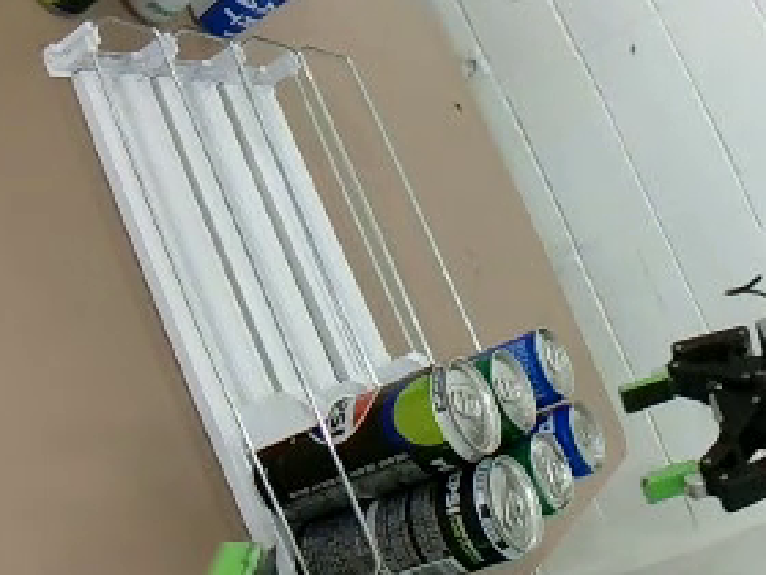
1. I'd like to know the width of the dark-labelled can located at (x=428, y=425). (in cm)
5.4cm
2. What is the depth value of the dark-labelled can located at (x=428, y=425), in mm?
492mm
